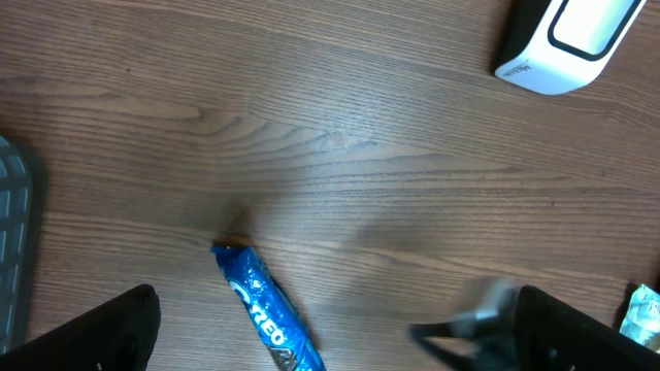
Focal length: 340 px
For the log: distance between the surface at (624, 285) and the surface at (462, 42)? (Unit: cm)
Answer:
40.0 cm
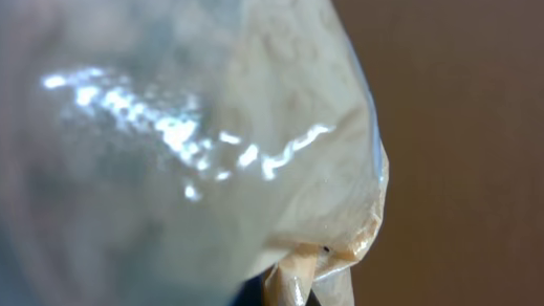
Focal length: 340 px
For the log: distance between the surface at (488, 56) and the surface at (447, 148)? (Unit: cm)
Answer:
7.6 cm
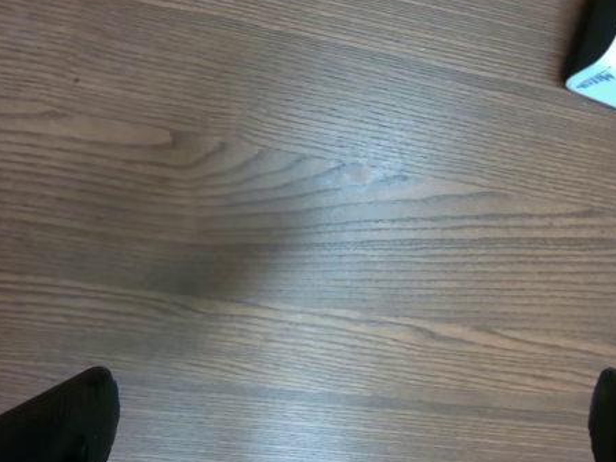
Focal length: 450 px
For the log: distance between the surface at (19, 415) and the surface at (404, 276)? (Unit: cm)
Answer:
32.5 cm
